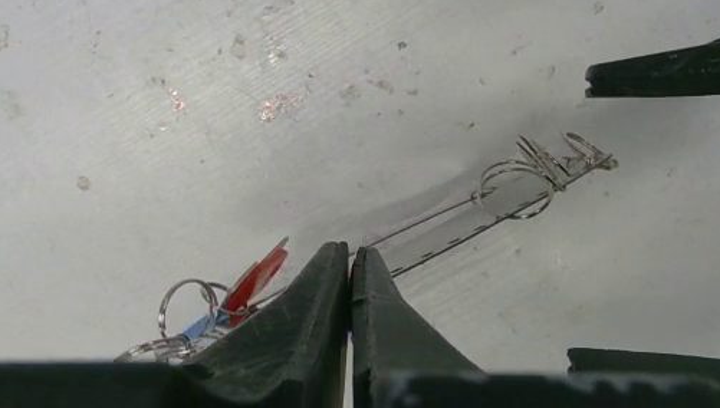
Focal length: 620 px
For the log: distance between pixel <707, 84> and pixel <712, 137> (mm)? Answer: 187
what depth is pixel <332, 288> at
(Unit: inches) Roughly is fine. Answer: 4
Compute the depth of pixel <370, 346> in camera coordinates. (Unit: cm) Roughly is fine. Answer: 9
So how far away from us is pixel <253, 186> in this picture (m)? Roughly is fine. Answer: 0.30
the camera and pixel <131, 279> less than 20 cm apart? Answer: no
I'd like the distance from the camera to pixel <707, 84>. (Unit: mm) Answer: 134
